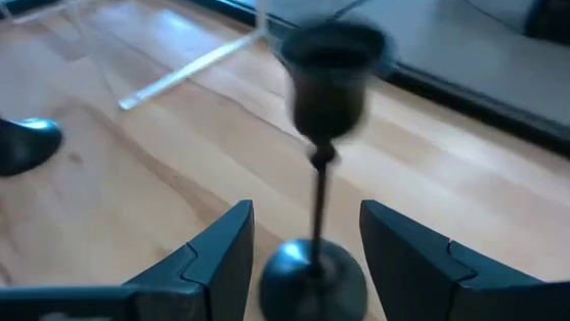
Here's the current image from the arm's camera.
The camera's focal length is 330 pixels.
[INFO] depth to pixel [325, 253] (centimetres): 20.9
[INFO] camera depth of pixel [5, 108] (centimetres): 34.5
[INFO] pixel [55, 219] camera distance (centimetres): 25.1
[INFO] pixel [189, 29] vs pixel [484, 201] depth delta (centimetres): 20.3
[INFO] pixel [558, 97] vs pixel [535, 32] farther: pixel [535, 32]
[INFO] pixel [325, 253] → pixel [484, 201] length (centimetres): 13.7
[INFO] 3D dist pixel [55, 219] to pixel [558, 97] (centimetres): 211.5
